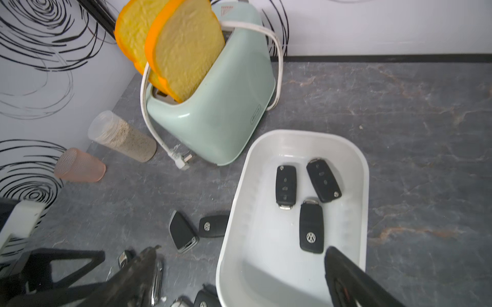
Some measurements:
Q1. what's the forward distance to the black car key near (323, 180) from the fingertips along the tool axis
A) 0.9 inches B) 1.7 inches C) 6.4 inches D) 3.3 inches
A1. C

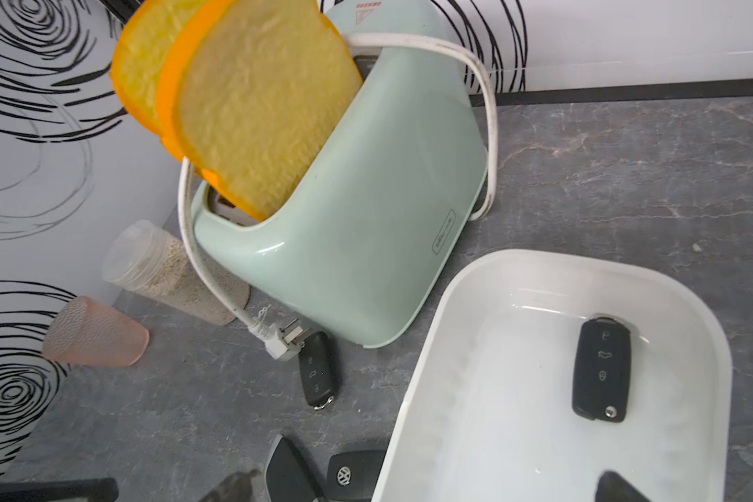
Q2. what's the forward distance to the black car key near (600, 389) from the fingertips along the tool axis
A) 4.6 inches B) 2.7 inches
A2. A

